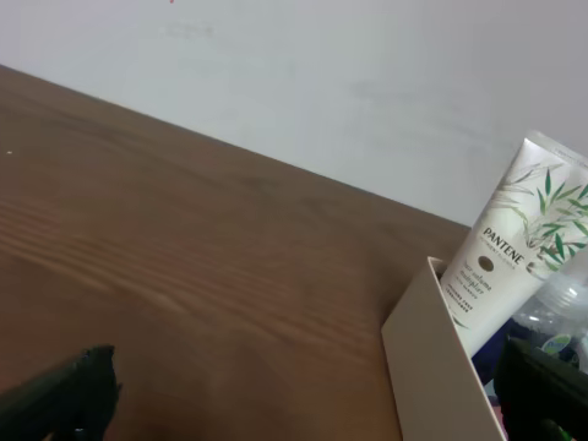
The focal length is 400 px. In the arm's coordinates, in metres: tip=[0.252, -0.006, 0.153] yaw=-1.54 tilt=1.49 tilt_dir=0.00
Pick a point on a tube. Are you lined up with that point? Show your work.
Tube: at (522, 229)
Going straight down, the gripper lands: below the image
Error right in the image ≈ 0.154 m
Error up in the image ≈ 0.149 m
Image right, in the arm's axes = (cos(yaw), sin(yaw)) = (cos(-1.54), sin(-1.54)) = (0.031, -1.000)
Image up, in the arm's axes = (-sin(yaw), cos(yaw)) = (1.000, 0.031)
Move = error right · image right + error up · image up = 0.154 · (0.031, -1.000) + 0.149 · (1.000, 0.031) = (0.154, -0.149) m
New position = tip + move = (0.252, -0.006) + (0.154, -0.149) = (0.406, -0.155) m
Distance to move = √(0.154² + (-0.149)²) = 0.214 m
Lined up (within 0.02 m)? 0.214 ≥ 0.02, so no
